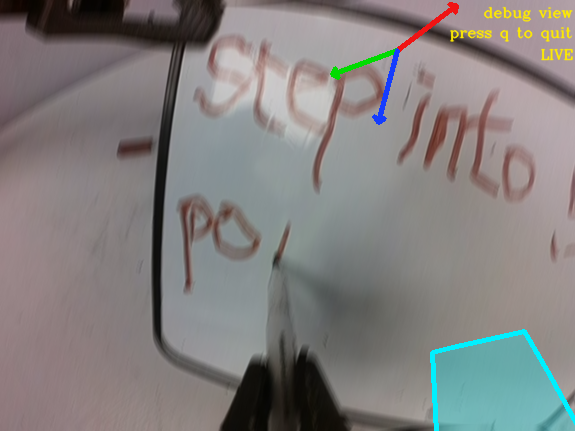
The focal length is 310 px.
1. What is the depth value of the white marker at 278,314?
approximately 10.2 cm
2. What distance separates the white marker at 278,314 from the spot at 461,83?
approximately 11.1 cm
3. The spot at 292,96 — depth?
approximately 11.7 cm
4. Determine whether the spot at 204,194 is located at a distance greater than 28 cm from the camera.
no
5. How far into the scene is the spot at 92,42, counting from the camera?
approximately 43.6 cm
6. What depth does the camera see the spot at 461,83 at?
approximately 9.8 cm
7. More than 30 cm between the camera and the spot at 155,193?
no
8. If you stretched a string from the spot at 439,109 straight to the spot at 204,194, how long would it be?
approximately 10.7 cm
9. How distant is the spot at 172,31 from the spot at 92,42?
approximately 50.8 cm
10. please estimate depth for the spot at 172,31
approximately 10.5 cm
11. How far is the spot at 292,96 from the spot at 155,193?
approximately 8.0 cm
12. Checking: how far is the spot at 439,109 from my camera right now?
approximately 10.3 cm
